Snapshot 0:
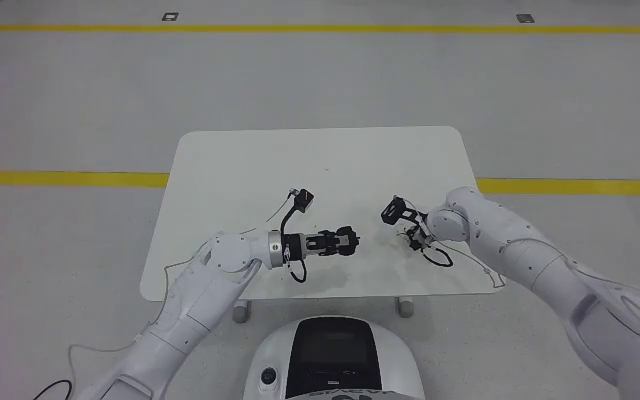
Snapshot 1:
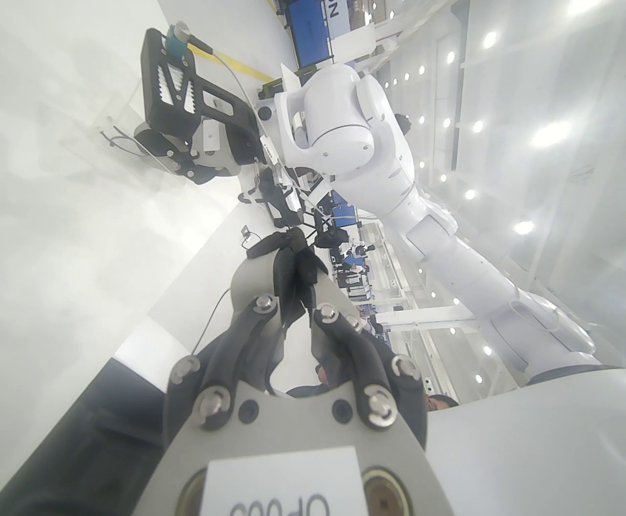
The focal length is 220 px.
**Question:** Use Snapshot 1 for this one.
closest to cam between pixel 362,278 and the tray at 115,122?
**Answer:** tray at 115,122

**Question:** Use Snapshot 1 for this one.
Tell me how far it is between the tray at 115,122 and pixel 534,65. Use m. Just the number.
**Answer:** 5.37

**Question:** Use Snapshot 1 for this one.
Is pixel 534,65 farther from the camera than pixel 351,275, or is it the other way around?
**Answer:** pixel 351,275

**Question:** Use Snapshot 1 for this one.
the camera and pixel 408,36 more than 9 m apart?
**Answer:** No.

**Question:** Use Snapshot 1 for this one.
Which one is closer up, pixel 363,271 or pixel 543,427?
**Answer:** pixel 543,427

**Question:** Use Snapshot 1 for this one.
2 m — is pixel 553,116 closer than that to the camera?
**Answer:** No.

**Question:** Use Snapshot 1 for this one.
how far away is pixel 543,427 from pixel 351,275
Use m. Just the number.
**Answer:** 5.28

